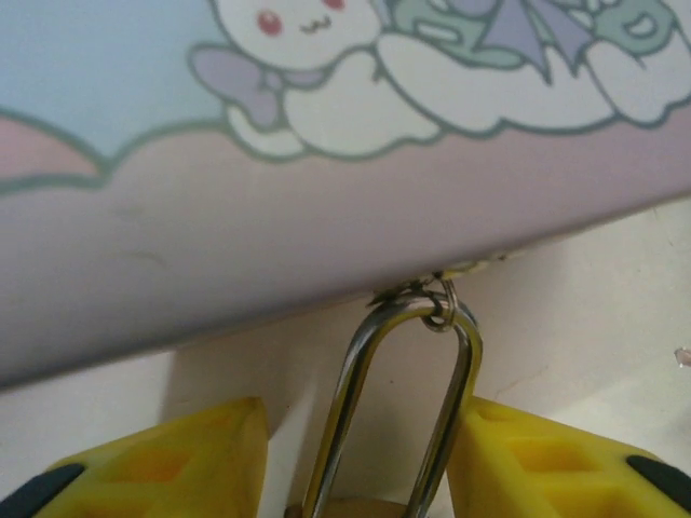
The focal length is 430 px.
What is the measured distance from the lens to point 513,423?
2.95 inches

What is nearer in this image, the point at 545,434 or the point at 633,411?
the point at 545,434

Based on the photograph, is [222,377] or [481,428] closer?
[481,428]

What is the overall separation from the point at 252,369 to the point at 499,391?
6.7 centimetres

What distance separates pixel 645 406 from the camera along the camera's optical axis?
131mm

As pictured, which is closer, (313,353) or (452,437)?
(452,437)

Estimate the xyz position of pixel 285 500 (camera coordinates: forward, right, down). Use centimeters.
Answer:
(9.3, -1.3, 5.4)

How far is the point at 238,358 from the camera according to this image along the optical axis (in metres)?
0.096

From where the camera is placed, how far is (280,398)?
0.097 metres

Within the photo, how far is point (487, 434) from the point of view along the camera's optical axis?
7.1 centimetres

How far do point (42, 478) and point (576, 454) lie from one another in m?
0.080

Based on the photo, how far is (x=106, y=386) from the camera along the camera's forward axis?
0.087m

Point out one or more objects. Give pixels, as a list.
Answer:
- padlock (351,379)
- cartoon box (324,162)

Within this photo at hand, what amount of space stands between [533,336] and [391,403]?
0.049 m

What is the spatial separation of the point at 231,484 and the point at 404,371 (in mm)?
52

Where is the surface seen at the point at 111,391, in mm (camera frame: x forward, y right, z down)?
(87, -49, 28)

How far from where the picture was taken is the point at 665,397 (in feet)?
0.441

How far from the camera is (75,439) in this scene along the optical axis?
8.3 centimetres
